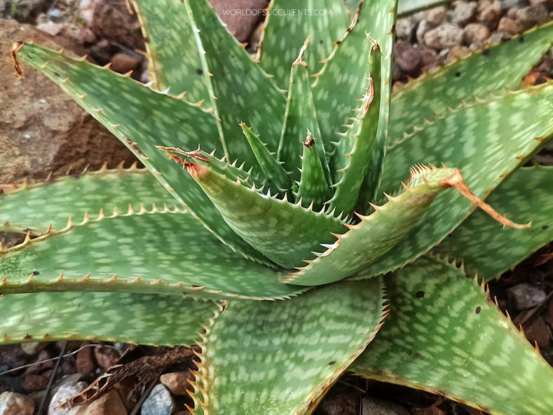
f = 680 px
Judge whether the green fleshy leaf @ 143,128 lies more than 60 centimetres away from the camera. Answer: No.
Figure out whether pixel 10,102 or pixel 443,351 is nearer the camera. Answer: Pixel 443,351.
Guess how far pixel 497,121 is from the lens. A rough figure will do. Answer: 41 centimetres.
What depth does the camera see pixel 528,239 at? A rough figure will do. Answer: 45 centimetres.
